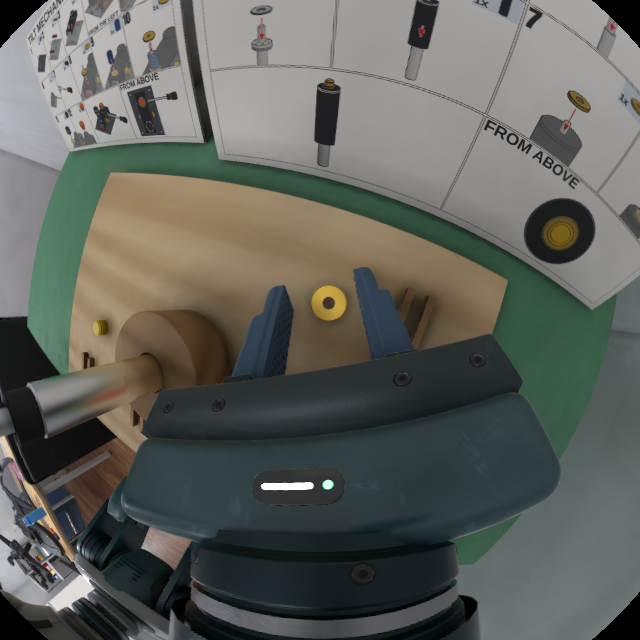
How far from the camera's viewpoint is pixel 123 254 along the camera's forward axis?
0.209 meters

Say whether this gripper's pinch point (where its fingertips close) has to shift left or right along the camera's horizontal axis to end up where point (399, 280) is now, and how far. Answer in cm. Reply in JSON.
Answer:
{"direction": "right", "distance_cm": 5.6}

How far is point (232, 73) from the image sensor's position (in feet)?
0.385

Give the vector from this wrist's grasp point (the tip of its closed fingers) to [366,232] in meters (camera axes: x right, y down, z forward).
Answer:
(0.033, -0.046, 0.024)

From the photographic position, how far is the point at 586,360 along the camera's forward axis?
0.165 metres

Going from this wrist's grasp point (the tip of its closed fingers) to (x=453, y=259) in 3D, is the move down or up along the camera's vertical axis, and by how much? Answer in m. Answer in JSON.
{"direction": "up", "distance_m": 0.028}

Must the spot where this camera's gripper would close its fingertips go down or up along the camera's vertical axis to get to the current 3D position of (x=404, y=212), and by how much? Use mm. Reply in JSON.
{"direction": "up", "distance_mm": 71}

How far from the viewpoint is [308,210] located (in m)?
0.181

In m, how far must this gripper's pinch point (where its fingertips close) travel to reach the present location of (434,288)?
0.085

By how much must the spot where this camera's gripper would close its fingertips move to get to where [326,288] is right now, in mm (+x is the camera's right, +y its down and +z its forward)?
(3, -5, 27)

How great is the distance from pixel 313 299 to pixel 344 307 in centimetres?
2.3

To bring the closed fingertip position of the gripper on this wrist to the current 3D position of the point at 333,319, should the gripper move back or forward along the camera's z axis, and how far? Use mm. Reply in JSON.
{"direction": "forward", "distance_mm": 27}

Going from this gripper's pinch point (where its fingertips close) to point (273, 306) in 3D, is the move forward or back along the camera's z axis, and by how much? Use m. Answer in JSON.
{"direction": "back", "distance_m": 0.022}

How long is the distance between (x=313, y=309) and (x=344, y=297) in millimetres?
24

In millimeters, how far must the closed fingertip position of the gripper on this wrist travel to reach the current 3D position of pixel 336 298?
28

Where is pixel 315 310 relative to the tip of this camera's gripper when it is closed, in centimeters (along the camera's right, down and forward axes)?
(-0.5, 1.1, 2.9)

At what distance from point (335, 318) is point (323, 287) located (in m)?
0.024

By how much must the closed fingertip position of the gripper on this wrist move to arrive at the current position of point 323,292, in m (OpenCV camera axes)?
(0.001, -0.002, 0.027)

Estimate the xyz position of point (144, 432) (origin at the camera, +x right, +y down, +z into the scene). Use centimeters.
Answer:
(-5.6, 3.6, 6.1)

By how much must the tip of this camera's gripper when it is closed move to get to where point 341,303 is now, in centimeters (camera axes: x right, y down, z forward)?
(1.4, 0.6, 2.6)
